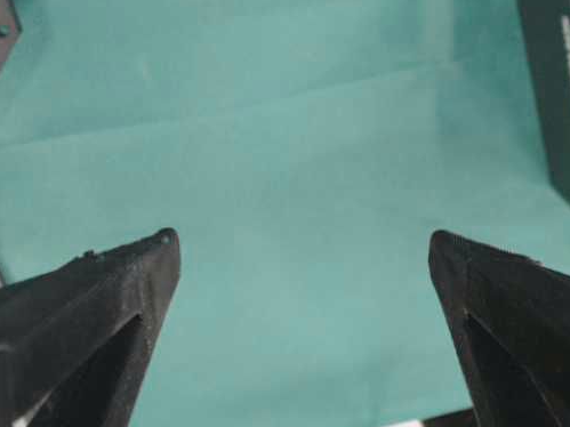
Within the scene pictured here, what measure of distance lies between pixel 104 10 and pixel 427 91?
0.516ft

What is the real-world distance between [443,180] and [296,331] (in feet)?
0.389

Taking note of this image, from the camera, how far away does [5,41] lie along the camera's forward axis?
1.006 ft

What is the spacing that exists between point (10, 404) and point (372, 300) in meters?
0.330

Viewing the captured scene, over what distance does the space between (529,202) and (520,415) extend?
288 mm

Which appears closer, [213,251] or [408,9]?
[408,9]

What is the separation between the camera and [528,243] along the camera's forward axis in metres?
0.407

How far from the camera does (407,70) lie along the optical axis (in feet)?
1.157

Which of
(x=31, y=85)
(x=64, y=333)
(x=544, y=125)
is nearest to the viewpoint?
(x=64, y=333)

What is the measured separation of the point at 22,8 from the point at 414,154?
0.198m

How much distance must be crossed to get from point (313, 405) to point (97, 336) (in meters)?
0.336

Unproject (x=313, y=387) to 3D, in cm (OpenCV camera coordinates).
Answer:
(1.7, 10.4, 43.3)

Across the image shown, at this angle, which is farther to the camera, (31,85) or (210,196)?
(210,196)

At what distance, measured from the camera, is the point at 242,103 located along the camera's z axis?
0.350 meters

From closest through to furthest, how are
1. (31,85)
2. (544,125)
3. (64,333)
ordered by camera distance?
(64,333)
(31,85)
(544,125)

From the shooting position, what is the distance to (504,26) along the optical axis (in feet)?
1.143

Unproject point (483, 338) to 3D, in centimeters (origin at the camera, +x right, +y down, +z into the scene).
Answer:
(3.8, 2.4, 13.7)

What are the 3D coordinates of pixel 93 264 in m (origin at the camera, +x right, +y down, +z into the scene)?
(-0.036, 0.009, 0.136)

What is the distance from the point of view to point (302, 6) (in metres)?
0.332

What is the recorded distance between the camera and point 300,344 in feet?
1.371

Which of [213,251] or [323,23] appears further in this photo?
[213,251]

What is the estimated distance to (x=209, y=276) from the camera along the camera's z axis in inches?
15.39

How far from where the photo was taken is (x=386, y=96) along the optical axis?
357 mm
